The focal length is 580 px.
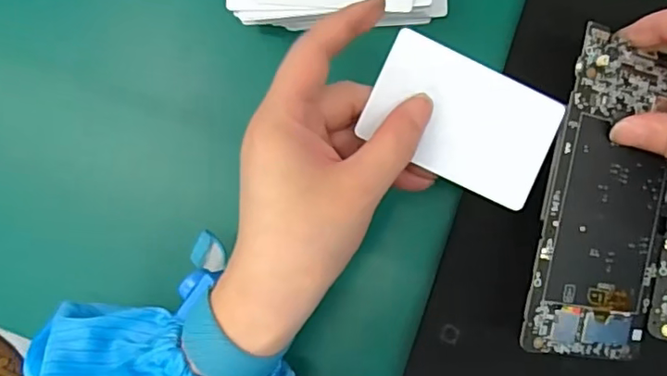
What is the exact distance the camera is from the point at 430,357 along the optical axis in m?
0.310

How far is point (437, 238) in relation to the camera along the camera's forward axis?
1.075 ft

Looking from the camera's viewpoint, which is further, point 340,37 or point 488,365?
point 488,365

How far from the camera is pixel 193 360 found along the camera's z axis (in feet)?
0.807

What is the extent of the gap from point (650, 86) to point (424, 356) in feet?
0.588

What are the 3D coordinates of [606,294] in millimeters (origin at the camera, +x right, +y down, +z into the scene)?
(135, 52, 284)

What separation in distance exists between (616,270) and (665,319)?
0.038m

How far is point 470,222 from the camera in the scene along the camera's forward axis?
12.23 inches

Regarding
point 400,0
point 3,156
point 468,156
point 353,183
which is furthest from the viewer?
point 3,156

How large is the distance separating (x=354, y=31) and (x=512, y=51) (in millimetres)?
116

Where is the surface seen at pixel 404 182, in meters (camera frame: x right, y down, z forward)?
(0.034, -0.003, 0.275)

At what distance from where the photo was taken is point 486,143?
27.0cm

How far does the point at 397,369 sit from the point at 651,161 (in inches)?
6.78

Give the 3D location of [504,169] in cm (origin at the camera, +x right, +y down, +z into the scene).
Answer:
(8.1, -0.9, 27.1)

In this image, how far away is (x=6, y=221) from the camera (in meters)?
0.514

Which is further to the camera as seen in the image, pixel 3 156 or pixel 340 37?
pixel 3 156

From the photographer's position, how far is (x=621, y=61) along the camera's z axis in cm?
27.6

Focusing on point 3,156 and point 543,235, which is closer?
point 543,235

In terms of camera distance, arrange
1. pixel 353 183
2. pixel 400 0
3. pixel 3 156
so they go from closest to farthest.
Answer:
1. pixel 353 183
2. pixel 400 0
3. pixel 3 156

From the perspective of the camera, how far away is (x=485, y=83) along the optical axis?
26.8 centimetres

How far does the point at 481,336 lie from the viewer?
12.13 inches

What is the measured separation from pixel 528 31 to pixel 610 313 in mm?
156

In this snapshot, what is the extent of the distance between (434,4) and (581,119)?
0.103m
